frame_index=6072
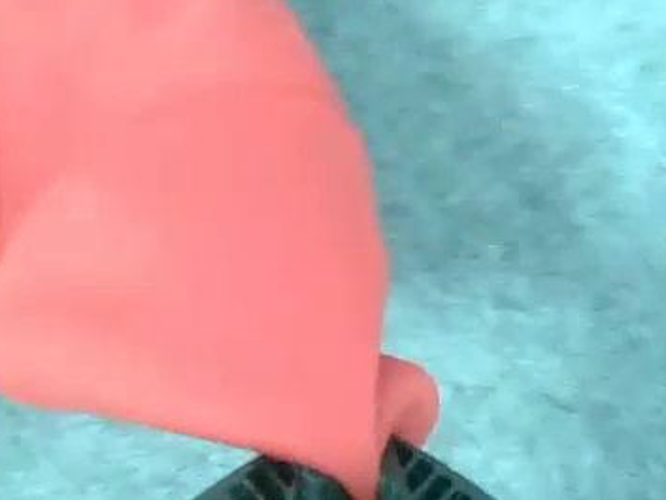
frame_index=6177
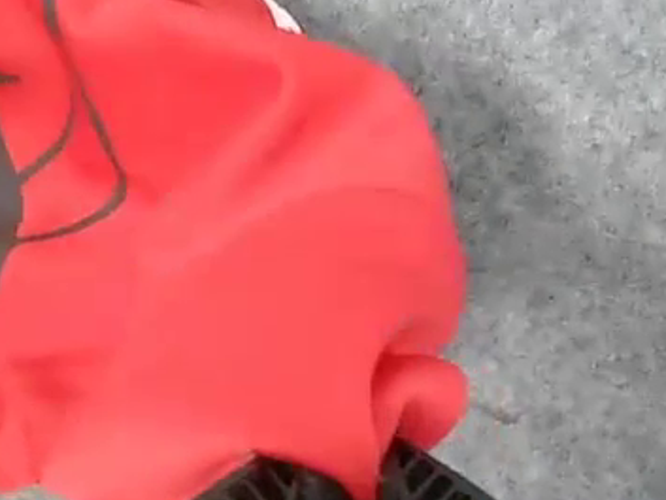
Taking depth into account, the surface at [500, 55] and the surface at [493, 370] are 92 mm apart.
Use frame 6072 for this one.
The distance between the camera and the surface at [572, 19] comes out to 276 mm.
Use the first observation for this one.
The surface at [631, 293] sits 278 mm from the camera.
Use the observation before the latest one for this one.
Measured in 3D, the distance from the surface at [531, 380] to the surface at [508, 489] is 37 mm.
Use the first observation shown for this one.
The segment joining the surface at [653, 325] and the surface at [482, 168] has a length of 79 mm.
